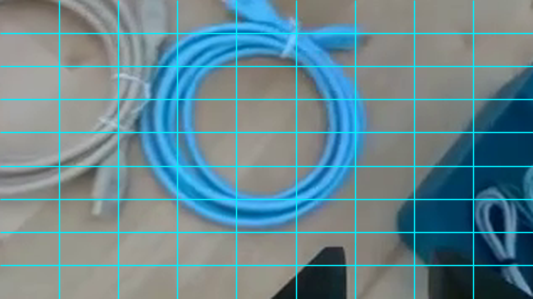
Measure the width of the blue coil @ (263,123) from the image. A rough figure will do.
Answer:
15 cm.
